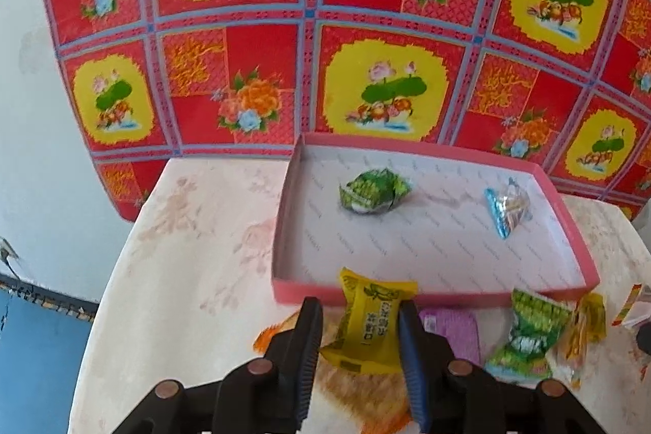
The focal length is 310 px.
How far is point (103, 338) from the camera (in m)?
0.160
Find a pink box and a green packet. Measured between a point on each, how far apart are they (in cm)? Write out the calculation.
Pink box: at (440, 241), depth ≈ 26.6 cm
Green packet: at (375, 190), depth ≈ 25.3 cm
Difference across the image ≈ 7.2 cm
Depth difference = 26.6 − 25.3 = 1.3 cm
Straight-line distance = √(difference across the image² + depth difference²) = √(7.2² + 1.3²) = 7.3 cm
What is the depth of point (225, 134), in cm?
29.3
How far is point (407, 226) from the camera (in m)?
0.272
